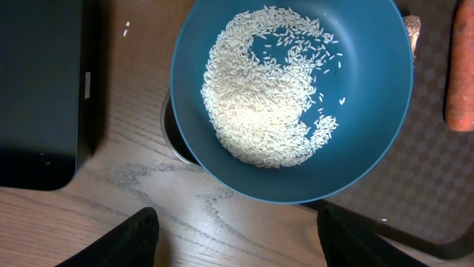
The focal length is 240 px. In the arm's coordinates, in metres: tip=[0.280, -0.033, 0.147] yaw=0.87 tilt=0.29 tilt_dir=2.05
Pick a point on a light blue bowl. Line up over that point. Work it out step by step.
Light blue bowl: pixel (372, 80)
Spot straight below the gripper: (221, 141)
Offset right in the image ≈ 0.144 m
Offset up in the image ≈ 0.061 m
Image right, in the arm's axes = (cos(yaw), sin(yaw)) = (cos(0.87), sin(0.87)) = (0.645, 0.764)
Image up, in the arm's axes = (-sin(yaw), cos(yaw)) = (-0.764, 0.645)
Move = offset right × image right + offset up × image up = 0.144 × (0.645, 0.764) + 0.061 × (-0.764, 0.645) = (0.046, 0.149) m
New position = tip + move = (0.280, -0.033) + (0.046, 0.149) = (0.326, 0.116) m
Distance to move = √(0.046² + 0.149²) = 0.156 m
Lined up before the move (within 0.02 m)? 0.156 ≥ 0.02, so no
